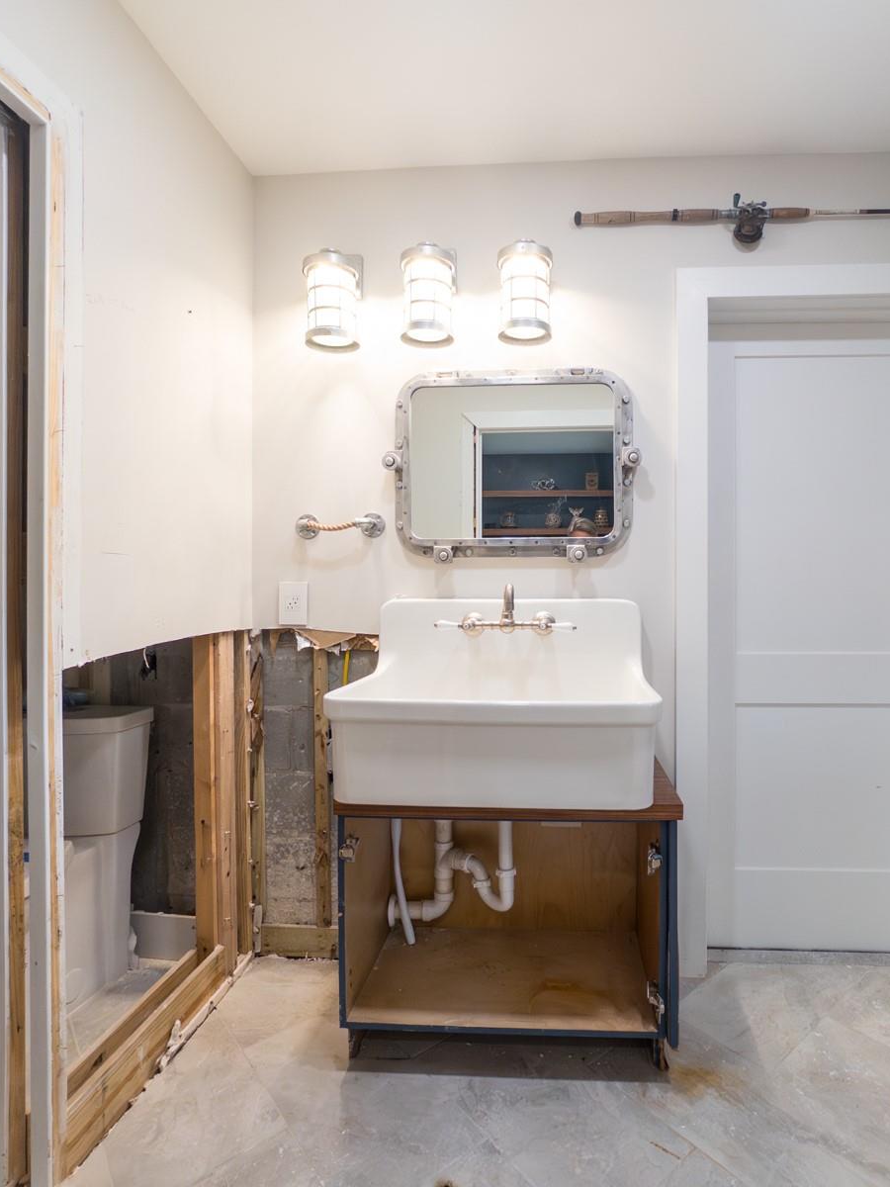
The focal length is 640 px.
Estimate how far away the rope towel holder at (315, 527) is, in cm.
168.0
